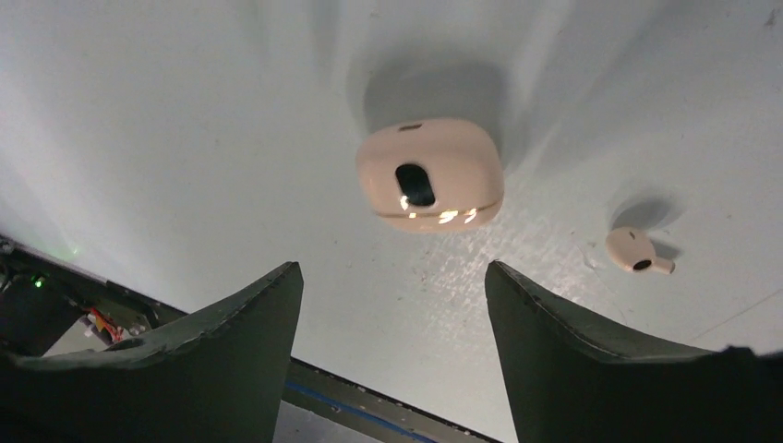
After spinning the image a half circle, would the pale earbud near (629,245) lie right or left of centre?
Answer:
left
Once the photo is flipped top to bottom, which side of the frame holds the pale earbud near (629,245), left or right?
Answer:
right
